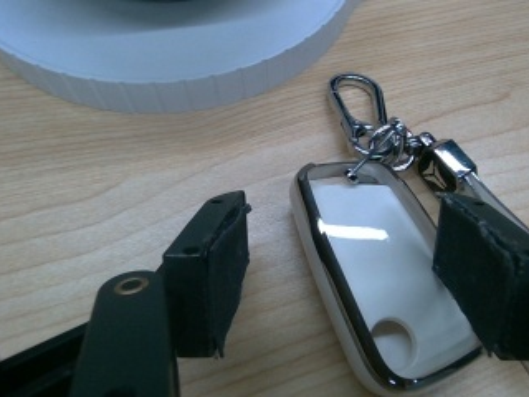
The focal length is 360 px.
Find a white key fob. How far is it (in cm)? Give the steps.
Location: (367, 229)
Opposite edges: (320, 294), (432, 252)
Size in pixels = sqrt((432 - 320)**2 + (294 - 252)**2) = 120 px
Actual size ~ 3.5 cm
Depth = focal length * actual size / size in pixels = 360 * 3.5 / 120 = 10.5 cm
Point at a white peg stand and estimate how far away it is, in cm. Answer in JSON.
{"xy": [123, 55], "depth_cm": 12.9}
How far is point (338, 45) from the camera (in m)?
0.16
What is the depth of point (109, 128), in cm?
13.1
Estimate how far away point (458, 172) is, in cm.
11.5
